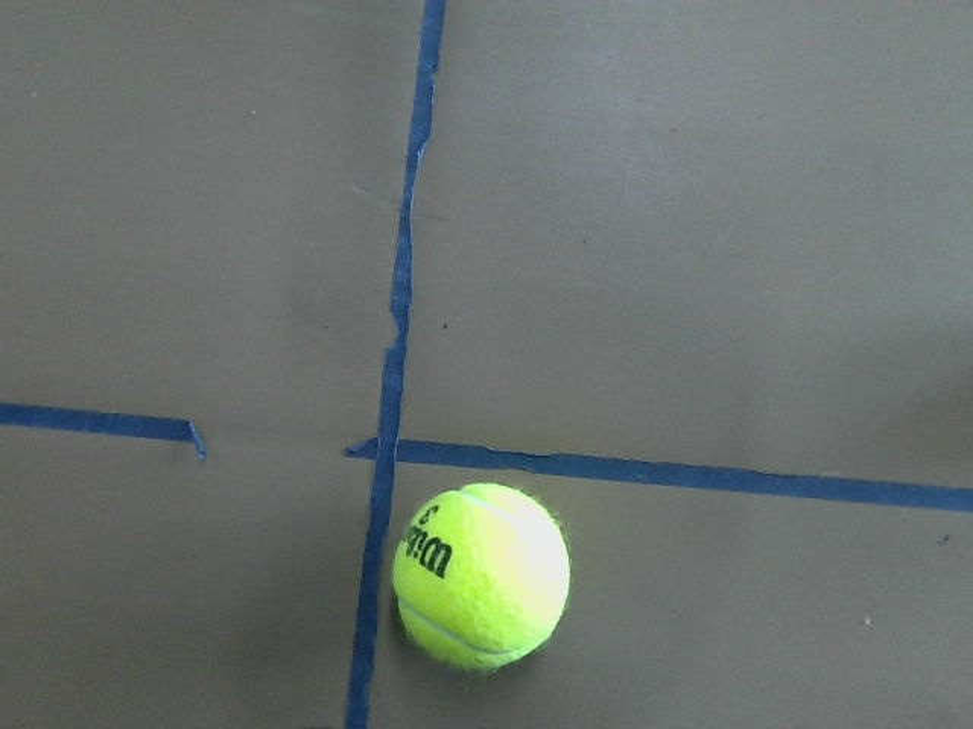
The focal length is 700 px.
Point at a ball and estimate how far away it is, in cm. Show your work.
Position in the image: (481, 570)
Edge pixels: (453, 491), (510, 661)
Span in the image = √((510 − 453)² + (661 − 491)²) = 179 px
Physical span ≈ 6.4 cm
Distance = focal length × physical span / span in the image = 700 × 6.4 / 179 = 25.0 cm
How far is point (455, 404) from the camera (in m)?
0.317
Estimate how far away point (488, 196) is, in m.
0.325
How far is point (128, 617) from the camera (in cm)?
31.6
